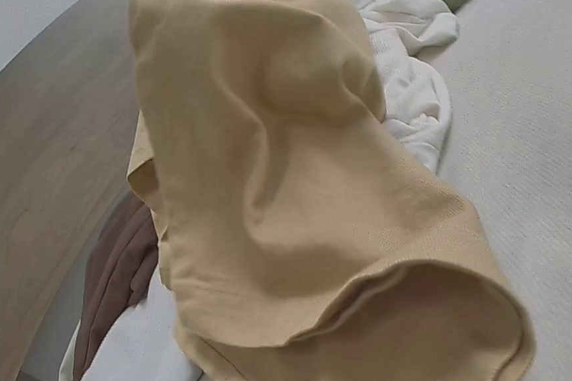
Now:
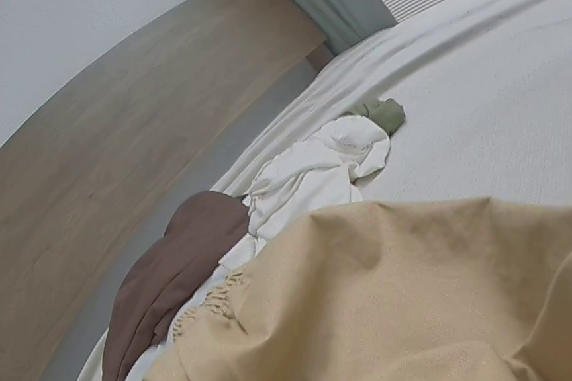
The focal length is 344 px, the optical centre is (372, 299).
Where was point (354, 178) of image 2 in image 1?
[414, 46]
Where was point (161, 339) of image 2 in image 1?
[140, 298]
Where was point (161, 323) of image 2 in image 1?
[136, 277]
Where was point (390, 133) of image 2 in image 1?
[453, 8]
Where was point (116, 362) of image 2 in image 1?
[86, 327]
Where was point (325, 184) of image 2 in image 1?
[378, 48]
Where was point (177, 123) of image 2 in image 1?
hidden
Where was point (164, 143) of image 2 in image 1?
hidden
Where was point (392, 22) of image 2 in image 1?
out of view
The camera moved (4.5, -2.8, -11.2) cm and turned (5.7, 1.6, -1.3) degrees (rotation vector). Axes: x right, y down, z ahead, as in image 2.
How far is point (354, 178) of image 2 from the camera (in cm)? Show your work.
In image 1: (414, 46)
Lens distortion: too large to triangulate
Depth by eye ≈ 33.9 cm
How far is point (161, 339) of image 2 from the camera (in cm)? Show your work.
In image 1: (140, 298)
Lens distortion: too large to triangulate
Depth by eye ≈ 36.3 cm
